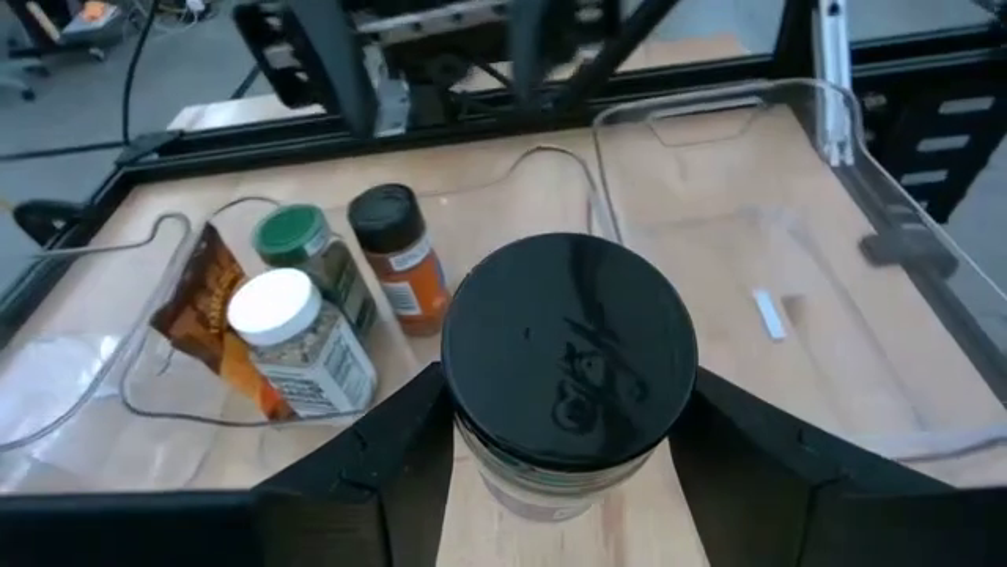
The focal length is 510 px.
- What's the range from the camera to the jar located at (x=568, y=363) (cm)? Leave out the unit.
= 8.0
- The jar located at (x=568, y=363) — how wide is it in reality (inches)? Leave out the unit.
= 1.6
